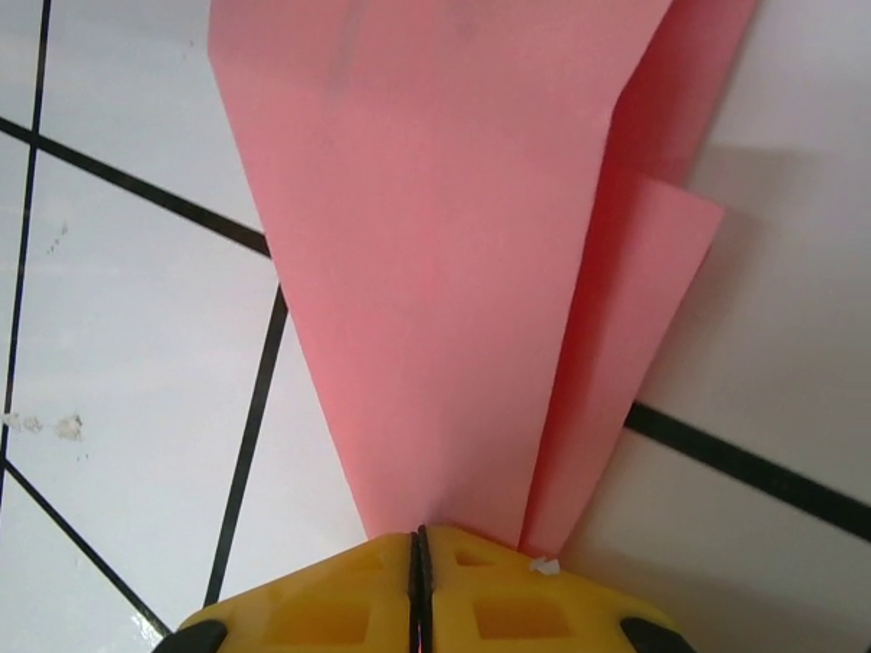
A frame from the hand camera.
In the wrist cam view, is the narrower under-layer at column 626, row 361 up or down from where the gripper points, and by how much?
up 4 centimeters

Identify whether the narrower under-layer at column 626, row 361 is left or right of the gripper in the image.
right

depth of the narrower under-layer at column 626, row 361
7 centimeters

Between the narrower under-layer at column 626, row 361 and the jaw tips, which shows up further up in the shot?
the narrower under-layer at column 626, row 361

